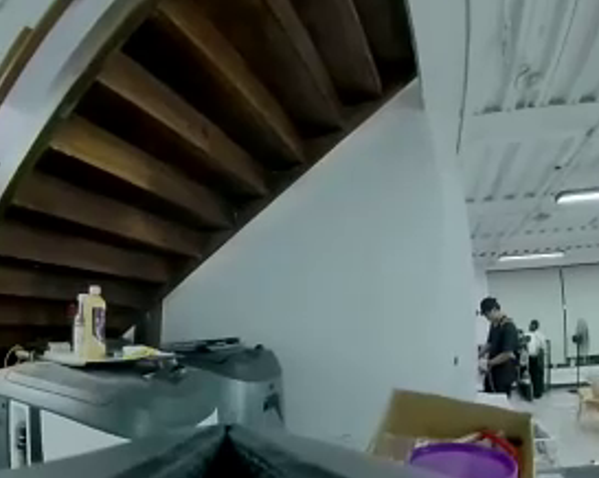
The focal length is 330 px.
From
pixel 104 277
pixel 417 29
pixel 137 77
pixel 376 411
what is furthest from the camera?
pixel 104 277

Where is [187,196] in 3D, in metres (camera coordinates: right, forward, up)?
(-0.545, 1.565, 0.218)

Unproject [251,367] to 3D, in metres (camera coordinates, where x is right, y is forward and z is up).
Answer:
(-0.191, 1.307, -0.536)

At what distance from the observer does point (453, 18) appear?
4.102ft

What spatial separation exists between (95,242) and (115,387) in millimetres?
1167

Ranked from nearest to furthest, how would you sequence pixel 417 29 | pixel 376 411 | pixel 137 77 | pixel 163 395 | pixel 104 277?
pixel 163 395
pixel 137 77
pixel 417 29
pixel 376 411
pixel 104 277

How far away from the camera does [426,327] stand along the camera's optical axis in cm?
156.8

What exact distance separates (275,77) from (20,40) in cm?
111.1

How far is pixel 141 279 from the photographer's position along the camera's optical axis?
1832mm

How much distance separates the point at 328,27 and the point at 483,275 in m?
5.056

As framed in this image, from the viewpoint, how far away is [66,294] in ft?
5.063

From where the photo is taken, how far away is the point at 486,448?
18.15 inches

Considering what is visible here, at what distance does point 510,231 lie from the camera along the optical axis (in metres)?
4.466

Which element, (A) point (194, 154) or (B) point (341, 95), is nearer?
(A) point (194, 154)

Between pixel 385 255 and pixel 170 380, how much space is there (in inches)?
49.05

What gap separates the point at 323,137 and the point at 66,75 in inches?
52.71

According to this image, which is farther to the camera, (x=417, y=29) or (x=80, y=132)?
(x=417, y=29)

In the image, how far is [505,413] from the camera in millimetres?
1083

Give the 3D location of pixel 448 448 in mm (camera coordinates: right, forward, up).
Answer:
(260, 481, -337)

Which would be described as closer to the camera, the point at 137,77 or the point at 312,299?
the point at 137,77

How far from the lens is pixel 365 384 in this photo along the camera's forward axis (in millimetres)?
1561

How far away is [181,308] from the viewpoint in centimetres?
196.3

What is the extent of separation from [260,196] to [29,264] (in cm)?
132.9
